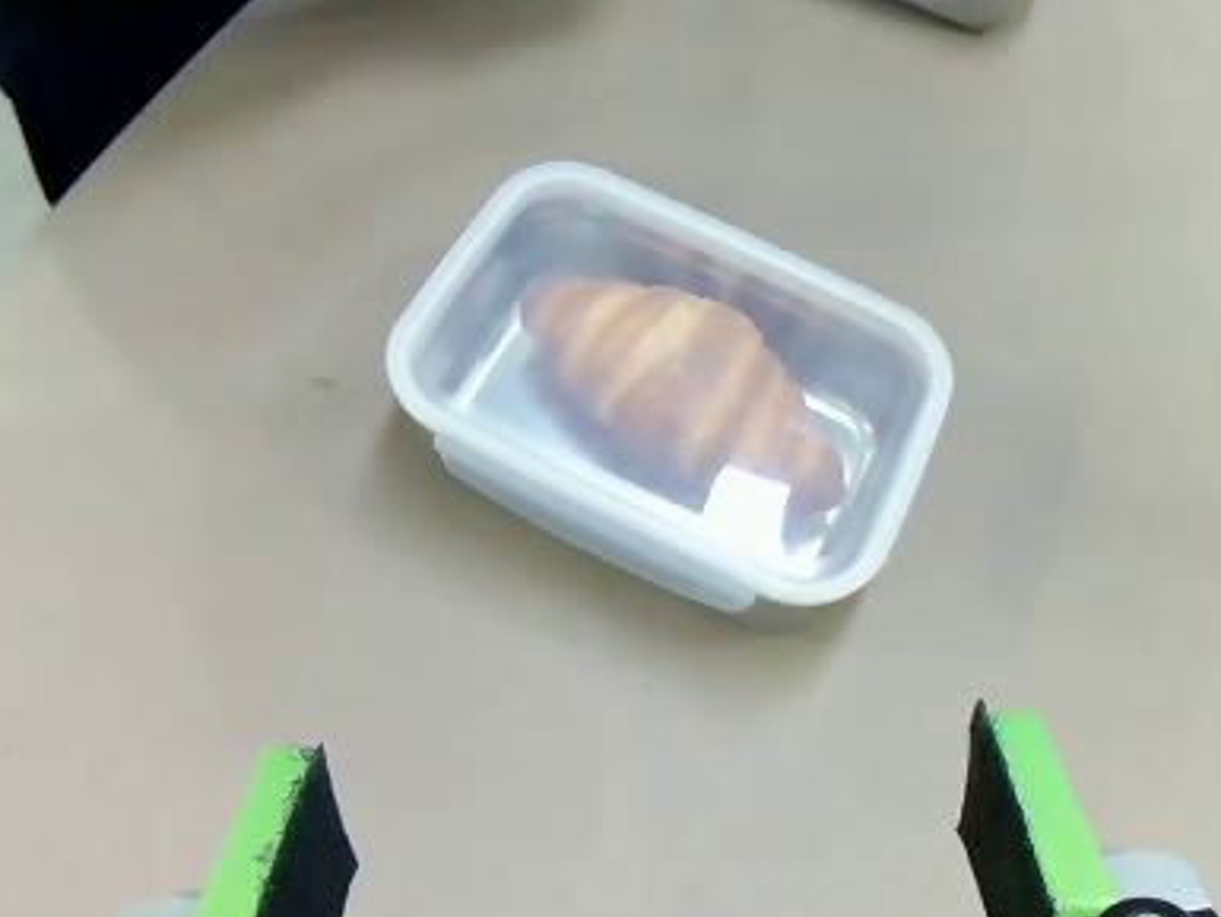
Estimate the container near (559, 395)'s real width, not how big it looks in the image. Report lengths in meters. Format: JSON
Answer:
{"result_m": 0.205}
how far the croissant near (673, 372) from the container near (559, 395)
Report lengths in meters. Format: JSON
Answer:
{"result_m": 0.048}
